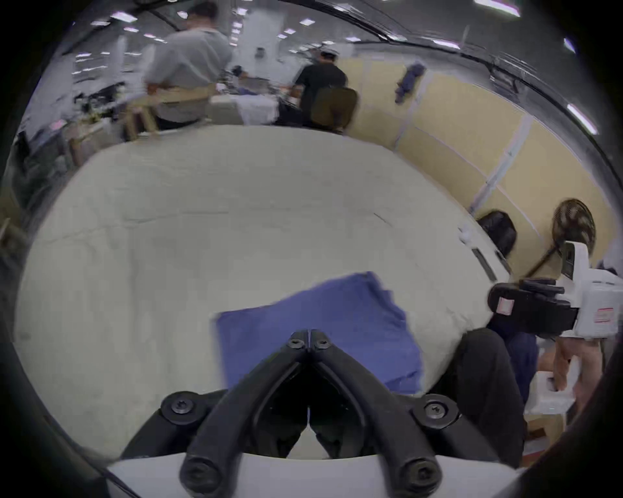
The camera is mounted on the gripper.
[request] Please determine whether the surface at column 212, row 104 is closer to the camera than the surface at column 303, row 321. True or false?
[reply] False.
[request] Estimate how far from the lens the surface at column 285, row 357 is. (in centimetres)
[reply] 7.7
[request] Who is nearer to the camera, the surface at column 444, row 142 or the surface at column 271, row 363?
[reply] surface at column 271, row 363
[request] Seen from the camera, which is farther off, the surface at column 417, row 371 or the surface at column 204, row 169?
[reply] surface at column 204, row 169
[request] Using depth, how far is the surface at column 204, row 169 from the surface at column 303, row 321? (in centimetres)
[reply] 47.9
